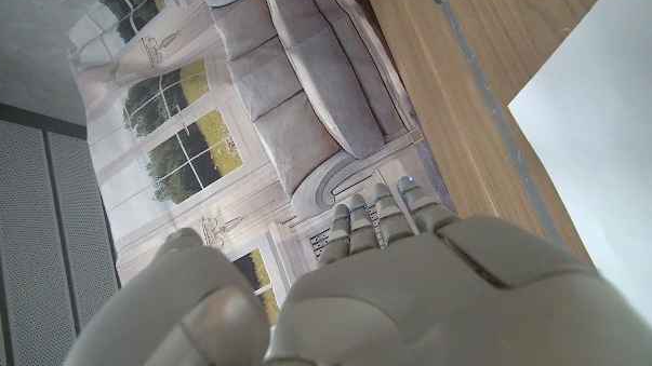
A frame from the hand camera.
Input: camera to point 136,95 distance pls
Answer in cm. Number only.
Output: 67.9
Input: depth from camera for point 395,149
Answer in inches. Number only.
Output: 21.6
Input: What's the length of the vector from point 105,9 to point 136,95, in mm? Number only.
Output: 327
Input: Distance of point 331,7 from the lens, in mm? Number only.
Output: 625
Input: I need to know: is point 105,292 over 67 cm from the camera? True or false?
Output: true
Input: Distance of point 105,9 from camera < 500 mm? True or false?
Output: false
